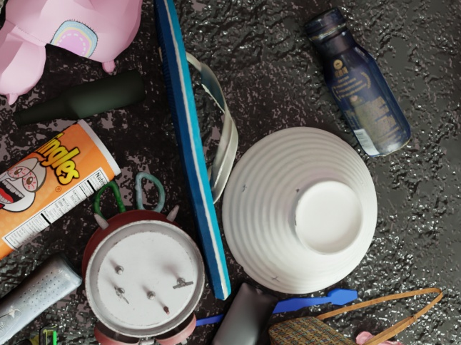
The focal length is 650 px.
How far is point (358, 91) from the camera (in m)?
0.652
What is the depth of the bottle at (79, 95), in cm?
61.7
